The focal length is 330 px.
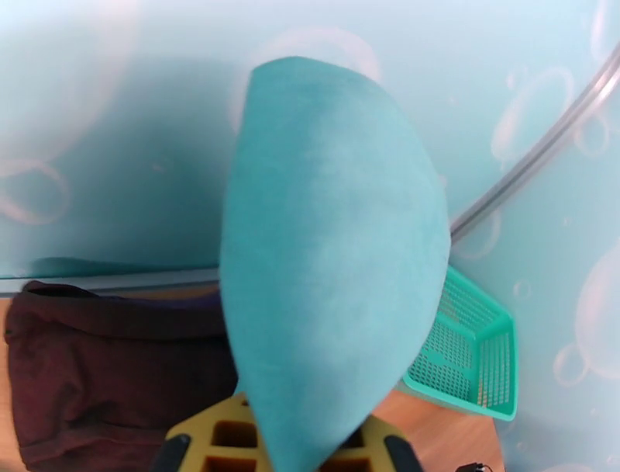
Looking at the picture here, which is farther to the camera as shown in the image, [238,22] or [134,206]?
[134,206]

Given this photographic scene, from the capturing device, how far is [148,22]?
0.180m

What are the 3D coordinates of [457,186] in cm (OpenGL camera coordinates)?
(32.2, 9.9, -56.5)

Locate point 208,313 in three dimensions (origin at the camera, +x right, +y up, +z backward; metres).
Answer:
(-0.096, -0.086, -0.360)

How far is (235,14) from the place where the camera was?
20.0cm

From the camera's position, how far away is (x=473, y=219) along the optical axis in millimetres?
677

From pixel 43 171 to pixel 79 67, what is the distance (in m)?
0.125

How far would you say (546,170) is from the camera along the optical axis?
0.511 m

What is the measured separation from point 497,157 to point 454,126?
20.0cm

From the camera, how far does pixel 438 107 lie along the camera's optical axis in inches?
14.07

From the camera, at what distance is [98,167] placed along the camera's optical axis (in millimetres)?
279

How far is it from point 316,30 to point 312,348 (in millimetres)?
263

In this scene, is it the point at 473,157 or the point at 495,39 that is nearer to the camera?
the point at 495,39

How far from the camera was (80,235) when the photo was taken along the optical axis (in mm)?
347

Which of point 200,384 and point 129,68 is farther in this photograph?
point 200,384

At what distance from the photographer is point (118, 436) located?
0.255 metres

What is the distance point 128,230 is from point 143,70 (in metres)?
0.221

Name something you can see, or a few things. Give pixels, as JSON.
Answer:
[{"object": "trousers", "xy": [334, 255]}]
